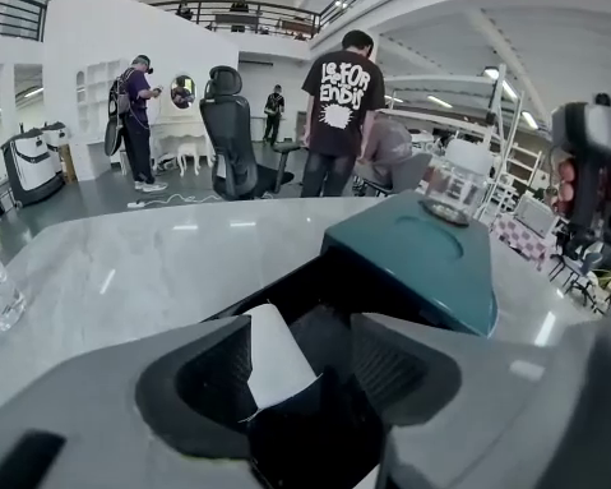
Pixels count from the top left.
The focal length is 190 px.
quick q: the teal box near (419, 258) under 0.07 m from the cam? no
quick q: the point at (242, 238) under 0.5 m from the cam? yes
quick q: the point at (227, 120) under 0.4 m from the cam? no
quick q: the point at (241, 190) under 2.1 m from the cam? yes
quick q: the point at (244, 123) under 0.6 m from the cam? no
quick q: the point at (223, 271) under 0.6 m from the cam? yes
